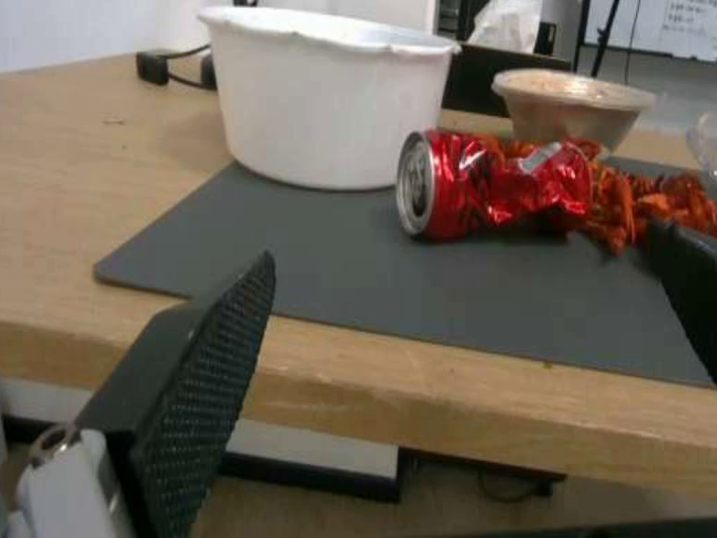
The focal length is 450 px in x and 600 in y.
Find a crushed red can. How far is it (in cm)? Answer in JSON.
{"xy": [462, 184], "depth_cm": 28.3}
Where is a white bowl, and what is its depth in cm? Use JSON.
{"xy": [324, 94], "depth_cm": 31.2}
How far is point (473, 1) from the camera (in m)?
0.90
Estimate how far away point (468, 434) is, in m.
0.18
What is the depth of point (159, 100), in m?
0.51
